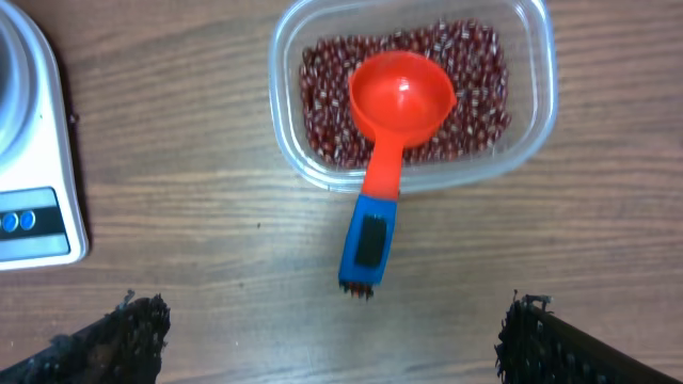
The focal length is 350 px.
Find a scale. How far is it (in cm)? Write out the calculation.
Pixel: (44, 239)
Endpoints: (44, 36), (44, 266)
Size in pixels = 266 − 36 = 230 px
True size ≈ 17.9 cm
Depth = focal length × true size / size in pixels = 350 × 17.9 / 230 = 27.2 cm
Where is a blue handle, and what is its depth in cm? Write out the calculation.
Pixel: (374, 220)
Endpoints: (360, 281), (376, 199)
Size in pixels = √((376 − 360)² + (281 − 199)²) = 84 px
True size ≈ 4.4 cm
Depth = focal length × true size / size in pixels = 350 × 4.4 / 84 = 18.3 cm
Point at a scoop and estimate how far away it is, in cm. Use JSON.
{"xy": [401, 94], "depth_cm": 24.0}
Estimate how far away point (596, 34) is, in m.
0.26
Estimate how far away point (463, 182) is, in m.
0.20
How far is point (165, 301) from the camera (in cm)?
28.4
